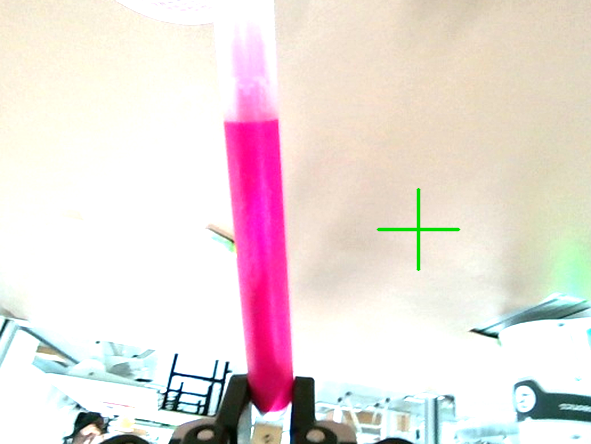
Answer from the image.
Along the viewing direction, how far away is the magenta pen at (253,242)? 0.126 m
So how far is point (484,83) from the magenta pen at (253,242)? 0.260 m
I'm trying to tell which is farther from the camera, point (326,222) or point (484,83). point (326,222)
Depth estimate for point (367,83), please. 0.329 m
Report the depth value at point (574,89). 0.307 m
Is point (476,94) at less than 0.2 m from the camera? nope
